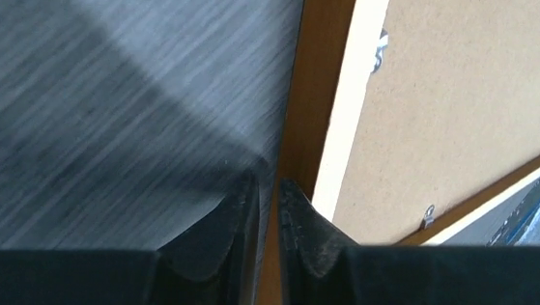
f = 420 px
### Given the spot at (292, 20) and the spot at (71, 131), return the one closer to the camera.
the spot at (71, 131)

### In this photo, does the spot at (304, 102) lie less than 9 inches from the point the shot was taken from? Return a boolean.
true

### Work out how far the spot at (279, 45) is from the camera's viewpoint. Answer in inches.
5.0 inches

### Which is the more distant of the spot at (426, 63) and the spot at (244, 41)?
the spot at (426, 63)

### What is the depth value of the spot at (468, 181), in inches?
11.0 inches

